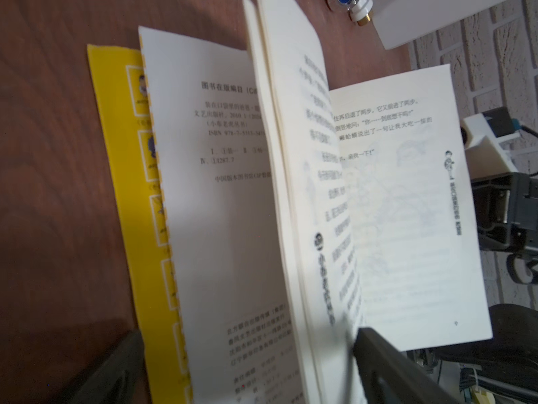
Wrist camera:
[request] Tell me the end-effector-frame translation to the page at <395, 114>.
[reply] right by 107 mm, up by 69 mm, forward by 115 mm
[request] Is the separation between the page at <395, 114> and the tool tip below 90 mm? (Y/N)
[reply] N
